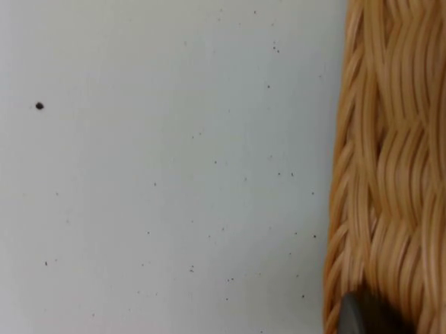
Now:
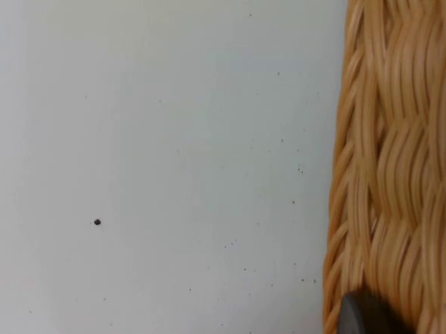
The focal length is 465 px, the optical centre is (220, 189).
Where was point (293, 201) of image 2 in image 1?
[268, 85]
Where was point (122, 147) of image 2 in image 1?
[61, 15]
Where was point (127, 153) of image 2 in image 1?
[68, 22]
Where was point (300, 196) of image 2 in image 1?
[276, 79]
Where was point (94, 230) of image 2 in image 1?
[36, 115]
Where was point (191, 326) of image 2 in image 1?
[158, 223]
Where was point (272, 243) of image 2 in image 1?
[245, 132]
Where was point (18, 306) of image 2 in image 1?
out of view
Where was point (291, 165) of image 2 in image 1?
[265, 42]
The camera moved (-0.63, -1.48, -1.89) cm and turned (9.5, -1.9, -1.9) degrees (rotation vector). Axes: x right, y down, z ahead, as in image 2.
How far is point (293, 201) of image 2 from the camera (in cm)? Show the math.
Match in image 1: (268, 85)
Lens distortion: small
Without the rotation = (268, 85) rotated by (-9.5, 1.9, 1.9) degrees = (285, 165)
Parallax in y = 165 - 201 = -36 px
Pixels from centre = 165 - 189 = -24 px
Depth = (focal length * move down - pixels from centre * move ahead) / parallax = (465 * (-1.48) - (-24) * (-1.89)) / (-36) = (-688.2 - 45.36) / (-36) = -733.56 / (-36) = 20.4 cm
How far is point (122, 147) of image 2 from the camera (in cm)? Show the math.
Match in image 1: (61, 15)
Lens distortion: small
Without the rotation = (61, 15) rotated by (-9.5, 1.9, 1.9) degrees = (89, 95)
Parallax in y = 95 - 147 = -52 px
Pixels from centre = 95 - 189 = -94 px
Depth = (focal length * move down - pixels from centre * move ahead) / parallax = (465 * (-1.48) - (-94) * (-1.89)) / (-52) = (-688.2 - 177.66) / (-52) = -865.86 / (-52) = 16.7 cm
